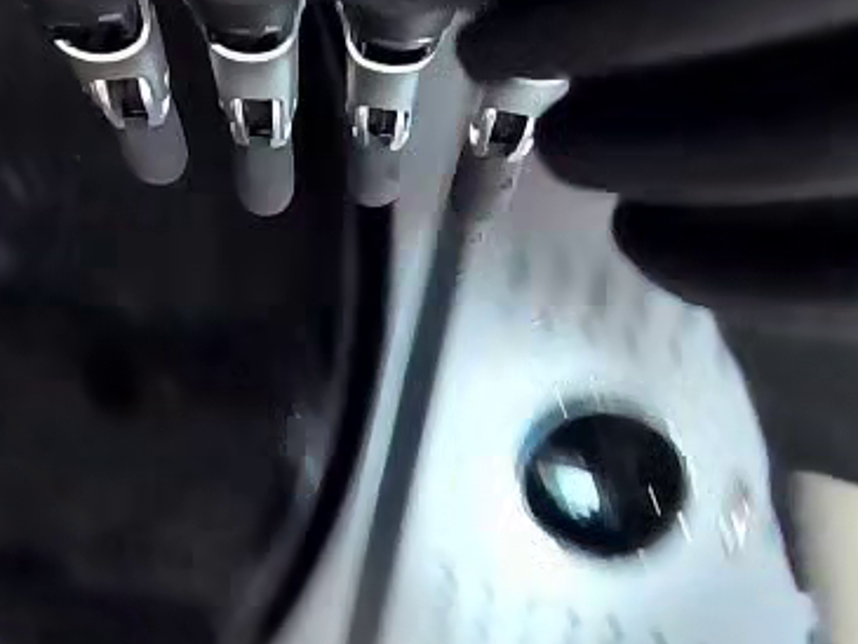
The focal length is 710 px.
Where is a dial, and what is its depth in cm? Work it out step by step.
Position in the image: (602, 480)
Edges: (584, 550), (623, 415)
Apparent span = √((623 − 584)² + (550 − 415)²) = 141 px
Actual span ≈ 3.9 cm
Distance from the camera = focal length × actual span / apparent span = 710 × 3.9 / 141 = 19.6 cm
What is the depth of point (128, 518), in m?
0.255
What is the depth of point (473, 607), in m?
0.204
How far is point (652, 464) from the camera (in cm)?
19.1
